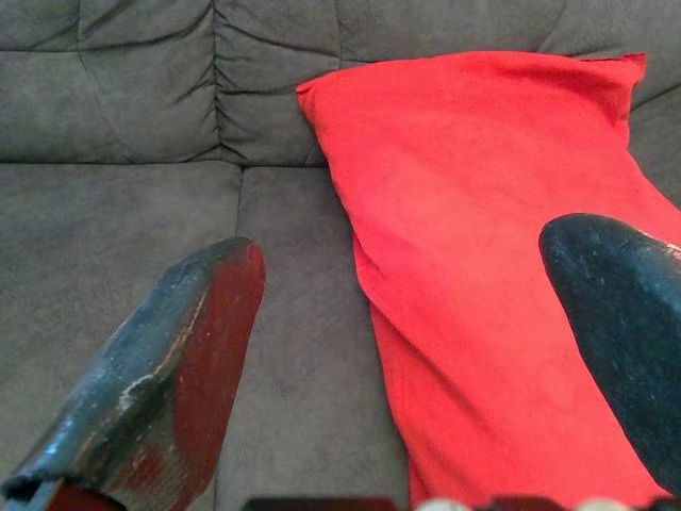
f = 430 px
Along the viewing direction, how far away is point 15,104, in centimetres? 46 cm
Can you tell how far point 403,253 is from the camera, in centimetres? 34 cm
How far into the scene is point 596,108, counting from the camera, in centimetres? 50 cm
how far away is point 4,349 from point 165,322
Report lengths in centimetres. 36 cm
Range to point 641,371, in centimetres? 7 cm
What depth would a depth sensor at the camera report for point 165,322, in centimetres? 6 cm
Estimate how far point 269,50 lies from point 15,104 in the physical scene. Report lengths in centimetres. 28 cm
